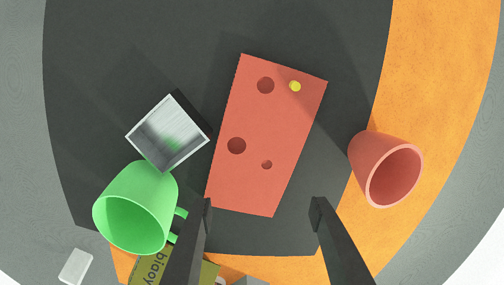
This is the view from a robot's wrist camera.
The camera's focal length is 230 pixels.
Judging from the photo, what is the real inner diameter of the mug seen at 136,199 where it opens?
8 centimetres
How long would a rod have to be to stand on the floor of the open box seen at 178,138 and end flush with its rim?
3 centimetres
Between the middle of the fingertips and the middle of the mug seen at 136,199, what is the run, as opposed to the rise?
14 centimetres
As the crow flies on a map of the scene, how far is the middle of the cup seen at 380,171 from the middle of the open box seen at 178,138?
23 centimetres
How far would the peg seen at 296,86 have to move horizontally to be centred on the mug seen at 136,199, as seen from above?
21 centimetres
